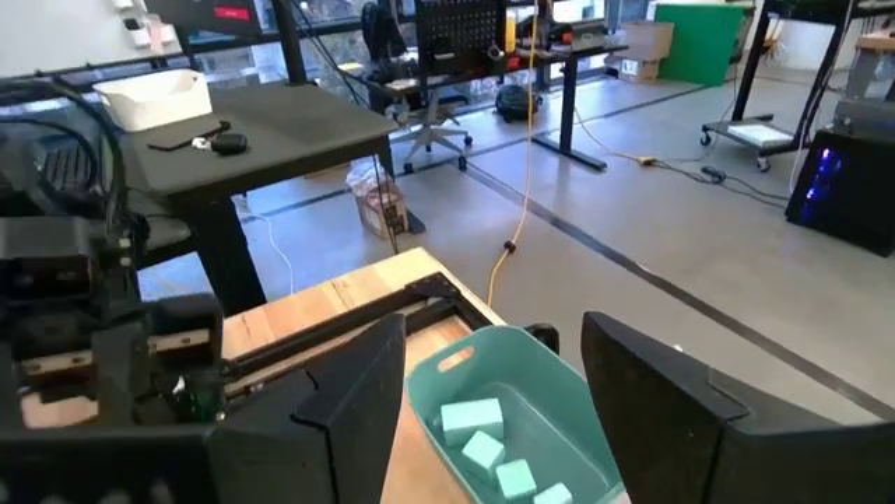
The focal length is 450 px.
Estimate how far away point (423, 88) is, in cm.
214.6
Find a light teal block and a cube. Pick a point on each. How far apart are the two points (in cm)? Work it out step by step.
Light teal block: at (483, 450), depth ≈ 42.3 cm
Cube: at (473, 415), depth ≈ 45.8 cm
Gap across the image ≈ 2.2 cm
Depth gap = 45.8 − 42.3 = 3.5 cm
Total distance = √(gap across the image² + depth gap²) = √(2.2² + 3.5²) = 4.1 cm
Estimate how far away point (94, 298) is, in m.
0.283
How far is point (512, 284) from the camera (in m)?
2.094
